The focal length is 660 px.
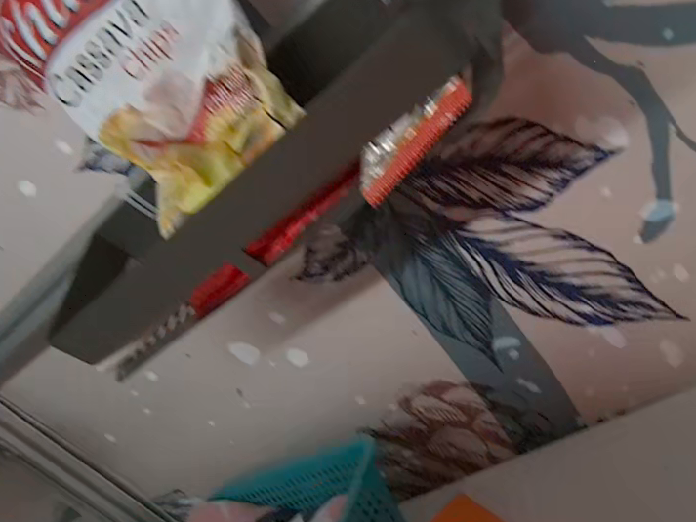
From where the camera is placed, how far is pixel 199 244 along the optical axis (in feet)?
1.50

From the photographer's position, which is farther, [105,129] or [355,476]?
[355,476]

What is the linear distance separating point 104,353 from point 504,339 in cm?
35.9

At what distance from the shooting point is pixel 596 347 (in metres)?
0.61

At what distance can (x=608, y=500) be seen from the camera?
0.50m

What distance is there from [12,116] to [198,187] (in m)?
0.31

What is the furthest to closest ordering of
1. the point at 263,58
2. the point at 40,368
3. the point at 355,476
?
1. the point at 40,368
2. the point at 355,476
3. the point at 263,58

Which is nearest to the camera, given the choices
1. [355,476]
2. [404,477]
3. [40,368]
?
[355,476]

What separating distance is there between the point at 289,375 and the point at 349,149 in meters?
0.45

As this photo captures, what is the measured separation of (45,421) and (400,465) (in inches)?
19.65

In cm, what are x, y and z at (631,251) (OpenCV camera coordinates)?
(25.4, -0.8, 55.4)

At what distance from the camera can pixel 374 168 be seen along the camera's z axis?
1.248 ft

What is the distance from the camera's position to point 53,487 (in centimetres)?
91.3

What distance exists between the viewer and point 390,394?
74.5cm

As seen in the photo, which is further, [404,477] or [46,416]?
[46,416]

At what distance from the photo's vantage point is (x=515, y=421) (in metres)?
0.70

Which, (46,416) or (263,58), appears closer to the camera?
(263,58)

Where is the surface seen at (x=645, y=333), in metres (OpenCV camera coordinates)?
(0.286, 0.064, 0.584)

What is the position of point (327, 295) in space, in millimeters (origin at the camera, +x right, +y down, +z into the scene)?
(-15, 37, 704)

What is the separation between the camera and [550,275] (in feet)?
1.95

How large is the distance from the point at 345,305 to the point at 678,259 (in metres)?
0.34

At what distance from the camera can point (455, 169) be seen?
57.9 centimetres

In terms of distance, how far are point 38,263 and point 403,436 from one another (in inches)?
16.57
